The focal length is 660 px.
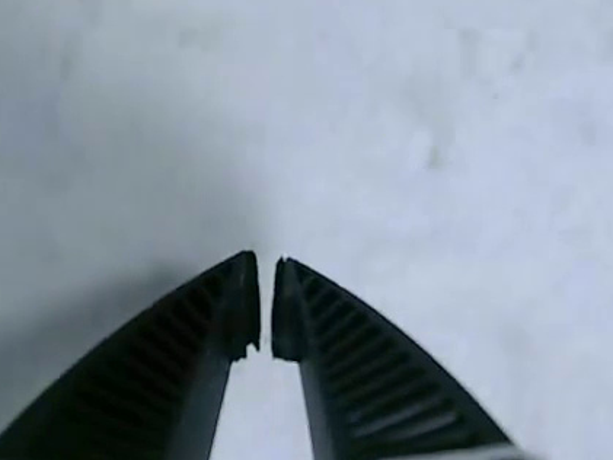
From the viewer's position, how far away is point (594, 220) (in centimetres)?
17.6

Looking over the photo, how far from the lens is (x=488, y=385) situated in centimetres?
16.9

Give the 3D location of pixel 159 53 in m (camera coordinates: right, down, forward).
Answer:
(-0.032, -0.039, 0.142)

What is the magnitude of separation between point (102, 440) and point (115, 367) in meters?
0.015

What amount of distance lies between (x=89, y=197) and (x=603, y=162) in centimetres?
13.0

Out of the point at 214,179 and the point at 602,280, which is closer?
the point at 214,179

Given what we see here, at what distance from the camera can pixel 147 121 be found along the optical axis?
0.143 metres

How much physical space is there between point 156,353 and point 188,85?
0.214 ft

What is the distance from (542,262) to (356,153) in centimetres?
5.7

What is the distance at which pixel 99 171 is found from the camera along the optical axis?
0.140m

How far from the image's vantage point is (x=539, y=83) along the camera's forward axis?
0.555 feet

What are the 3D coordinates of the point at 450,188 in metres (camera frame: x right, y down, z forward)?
(0.035, -0.010, 0.164)

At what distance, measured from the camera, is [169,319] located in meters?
0.113

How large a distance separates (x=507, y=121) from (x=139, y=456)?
12.2 cm

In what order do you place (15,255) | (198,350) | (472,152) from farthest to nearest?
(472,152)
(15,255)
(198,350)

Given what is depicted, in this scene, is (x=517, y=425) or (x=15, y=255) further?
(x=517, y=425)

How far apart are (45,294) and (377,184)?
7.8 centimetres

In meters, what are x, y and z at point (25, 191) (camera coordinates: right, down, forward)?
(-0.059, -0.008, 0.136)

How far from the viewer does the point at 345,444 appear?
0.089 m

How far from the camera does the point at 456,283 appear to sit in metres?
0.165

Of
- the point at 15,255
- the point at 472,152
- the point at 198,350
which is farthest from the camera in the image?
the point at 472,152

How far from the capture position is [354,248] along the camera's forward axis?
0.158 meters
